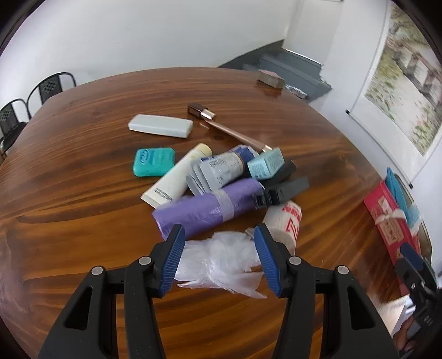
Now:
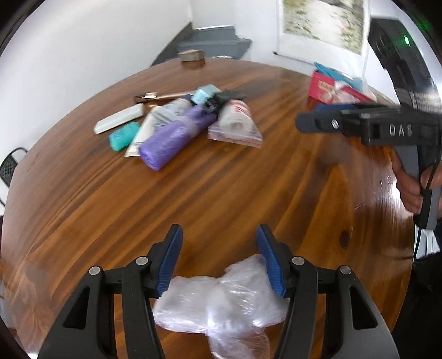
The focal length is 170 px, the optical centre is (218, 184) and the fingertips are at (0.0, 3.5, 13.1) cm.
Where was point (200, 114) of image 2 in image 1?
[245, 200]
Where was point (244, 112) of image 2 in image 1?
[293, 232]
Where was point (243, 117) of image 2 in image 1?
[289, 242]
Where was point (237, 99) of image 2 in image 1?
[295, 202]
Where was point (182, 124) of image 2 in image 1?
[217, 205]
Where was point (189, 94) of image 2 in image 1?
[248, 151]
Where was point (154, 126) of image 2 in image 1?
[188, 178]
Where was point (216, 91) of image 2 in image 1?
[278, 169]
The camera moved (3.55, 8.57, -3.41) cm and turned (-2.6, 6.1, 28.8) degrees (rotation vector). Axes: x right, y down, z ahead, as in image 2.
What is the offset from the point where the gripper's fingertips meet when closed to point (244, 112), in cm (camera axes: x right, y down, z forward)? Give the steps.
In image 1: (293, 232)
Lens distortion: too large to triangulate
Estimated depth ≈ 18.3 cm
Right of the camera ≈ 3.0 cm
Down from the camera ≈ -8.3 cm
Offset = (right, down, depth) - fingertips = (3.0, -8.3, 18.3) - (0.0, 3.5, 13.1) = (3.0, -11.8, 5.2) cm
Would the fingertips close on that exact spot? no
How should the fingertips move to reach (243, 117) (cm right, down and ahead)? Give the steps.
In image 1: (289, 242)
Lens distortion: large, but it mostly cancels out here
Corrected for the turn = (289, 242) rotated by (2.6, -6.1, -28.8) degrees = (285, 197)
Parallax in y = 197 - 117 = 80 px
Pixels from centre = 197 - 184 = 13 px
Depth = (focal length · move down - pixels from centre · move ahead) / parallax = (170 · 8.57 - 13 · (-3.41)) / 80 = (1456.9 - (-44.33)) / 80 = 1501.23 / 80 = 18.8 cm
Right of the camera ≈ 3.0 cm
Down from the camera ≈ -7.9 cm
Offset = (right, down, depth) - fingertips = (3.0, -7.9, 18.8) - (0.0, 3.5, 13.1) = (3.0, -11.4, 5.7) cm
Would the fingertips close on that exact spot? no
